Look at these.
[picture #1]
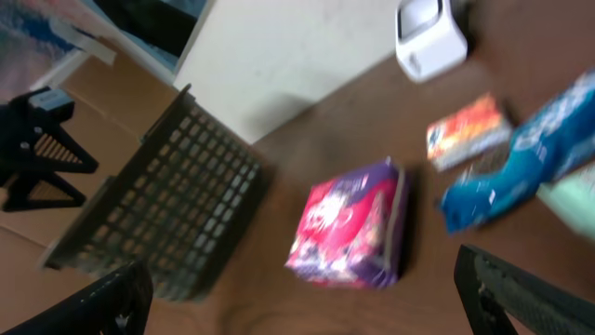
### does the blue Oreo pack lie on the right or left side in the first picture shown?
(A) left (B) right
B

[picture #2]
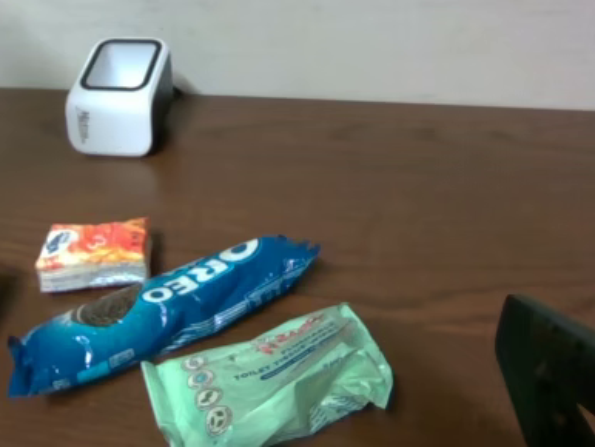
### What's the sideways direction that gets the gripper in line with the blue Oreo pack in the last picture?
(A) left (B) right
A

